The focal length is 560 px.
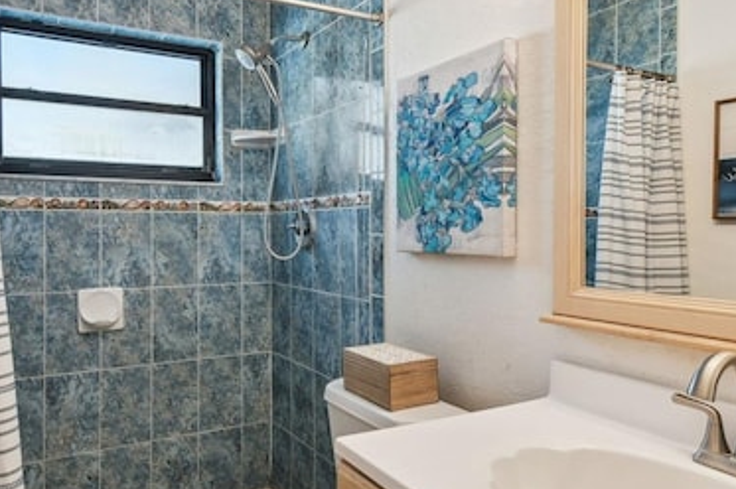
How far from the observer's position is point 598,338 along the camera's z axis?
1159 millimetres

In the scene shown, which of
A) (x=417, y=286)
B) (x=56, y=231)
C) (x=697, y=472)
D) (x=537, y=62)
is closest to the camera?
(x=697, y=472)

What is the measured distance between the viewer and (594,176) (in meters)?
1.17

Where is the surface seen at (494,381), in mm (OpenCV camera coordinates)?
(292, 328, 1391)

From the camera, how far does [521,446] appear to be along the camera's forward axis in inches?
38.8

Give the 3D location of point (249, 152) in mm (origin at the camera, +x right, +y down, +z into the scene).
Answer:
(-535, -408, 2421)

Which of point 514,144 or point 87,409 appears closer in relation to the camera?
point 514,144

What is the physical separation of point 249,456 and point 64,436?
0.80 m

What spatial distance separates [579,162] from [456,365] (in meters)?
0.61

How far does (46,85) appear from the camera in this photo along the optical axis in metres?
2.08

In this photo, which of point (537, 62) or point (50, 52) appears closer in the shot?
point (537, 62)

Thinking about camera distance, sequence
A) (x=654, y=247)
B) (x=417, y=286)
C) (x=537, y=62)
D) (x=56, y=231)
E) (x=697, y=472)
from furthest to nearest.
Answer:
(x=56, y=231)
(x=417, y=286)
(x=537, y=62)
(x=654, y=247)
(x=697, y=472)

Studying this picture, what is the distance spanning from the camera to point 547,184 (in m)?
1.26

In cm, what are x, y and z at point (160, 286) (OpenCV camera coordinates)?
(-87, 18, 224)

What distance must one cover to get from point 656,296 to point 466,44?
2.48ft

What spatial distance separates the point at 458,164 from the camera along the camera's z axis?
1420 millimetres

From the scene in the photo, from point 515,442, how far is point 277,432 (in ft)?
5.56

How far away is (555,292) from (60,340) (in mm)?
1795

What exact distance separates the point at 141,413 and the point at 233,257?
0.75 m

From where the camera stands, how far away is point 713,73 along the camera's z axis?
1.00 m

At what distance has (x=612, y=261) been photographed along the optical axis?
3.73 feet

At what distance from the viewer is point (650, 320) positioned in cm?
105

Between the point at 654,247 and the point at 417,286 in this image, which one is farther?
the point at 417,286
